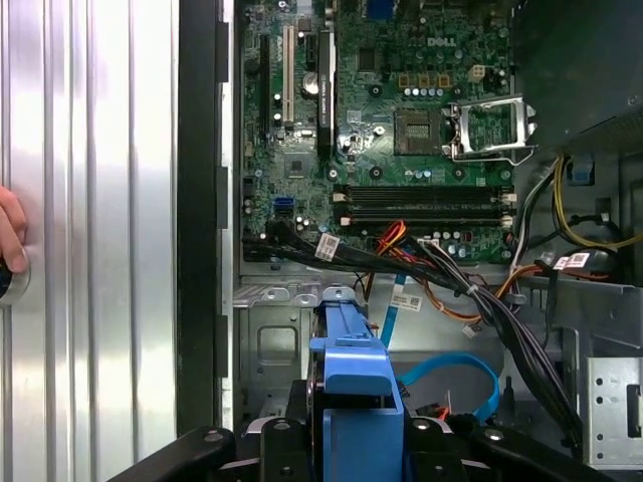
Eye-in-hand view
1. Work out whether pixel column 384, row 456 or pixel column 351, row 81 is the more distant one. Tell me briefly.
Pixel column 351, row 81 is further away.
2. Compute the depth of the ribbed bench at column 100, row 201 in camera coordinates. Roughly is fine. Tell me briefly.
37 centimetres or so.
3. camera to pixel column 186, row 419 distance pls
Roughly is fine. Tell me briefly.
Its depth is about 20 centimetres.
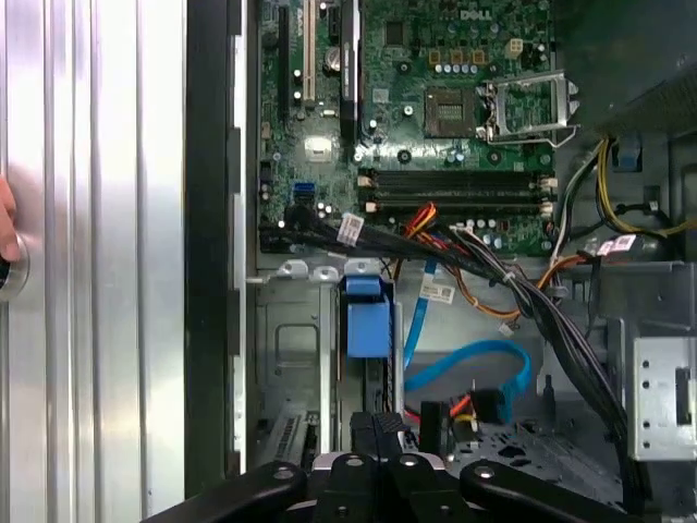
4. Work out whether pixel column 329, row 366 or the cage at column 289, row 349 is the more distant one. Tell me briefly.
The cage at column 289, row 349 is further away.
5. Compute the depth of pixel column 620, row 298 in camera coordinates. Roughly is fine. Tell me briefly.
27 centimetres or so.
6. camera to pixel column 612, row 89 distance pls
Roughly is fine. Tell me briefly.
Its depth is about 30 centimetres.
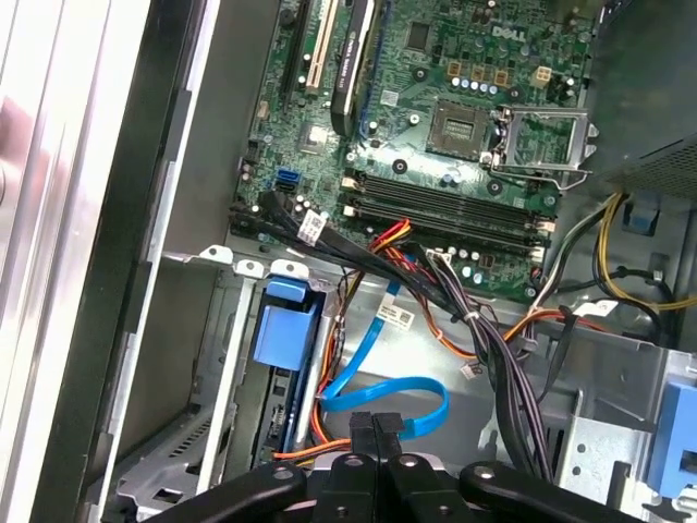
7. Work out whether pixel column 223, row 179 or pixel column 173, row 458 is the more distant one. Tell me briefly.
Pixel column 223, row 179 is further away.
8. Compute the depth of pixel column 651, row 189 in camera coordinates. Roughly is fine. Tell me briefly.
30 centimetres or so.
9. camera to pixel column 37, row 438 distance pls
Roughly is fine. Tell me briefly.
Its depth is about 36 centimetres.
